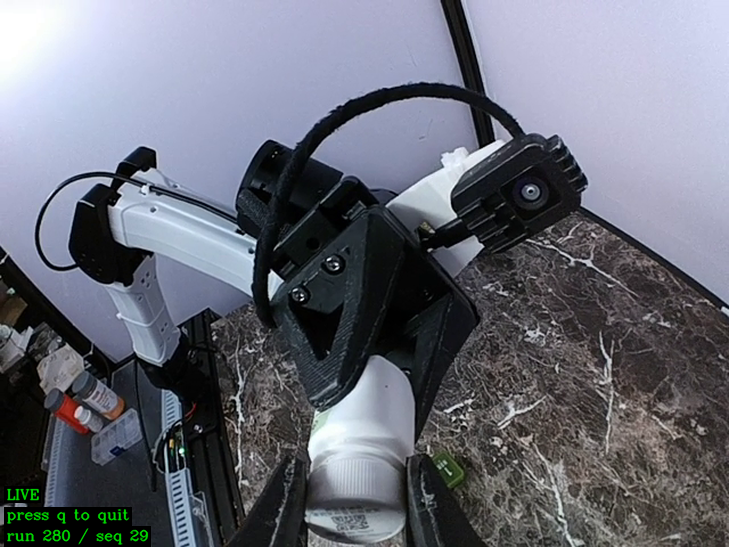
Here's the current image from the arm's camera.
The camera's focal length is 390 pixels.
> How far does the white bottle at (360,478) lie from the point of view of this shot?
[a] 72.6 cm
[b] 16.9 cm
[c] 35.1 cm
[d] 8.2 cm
d
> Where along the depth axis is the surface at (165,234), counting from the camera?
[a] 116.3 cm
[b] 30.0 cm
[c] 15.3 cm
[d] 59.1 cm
b
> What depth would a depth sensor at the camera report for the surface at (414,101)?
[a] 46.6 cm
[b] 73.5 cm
b
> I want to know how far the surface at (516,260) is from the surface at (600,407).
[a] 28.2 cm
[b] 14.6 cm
a
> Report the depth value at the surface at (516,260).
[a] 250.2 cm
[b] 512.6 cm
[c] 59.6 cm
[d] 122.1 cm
c
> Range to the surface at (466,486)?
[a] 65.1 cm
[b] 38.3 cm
b
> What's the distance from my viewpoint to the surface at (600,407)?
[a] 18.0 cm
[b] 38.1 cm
b
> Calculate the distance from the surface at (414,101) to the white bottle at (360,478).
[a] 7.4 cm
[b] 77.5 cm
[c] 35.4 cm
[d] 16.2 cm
b
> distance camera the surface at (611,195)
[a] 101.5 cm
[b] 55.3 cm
b
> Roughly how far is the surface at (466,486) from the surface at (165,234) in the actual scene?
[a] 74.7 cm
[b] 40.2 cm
b
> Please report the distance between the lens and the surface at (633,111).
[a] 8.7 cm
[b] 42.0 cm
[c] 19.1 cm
b
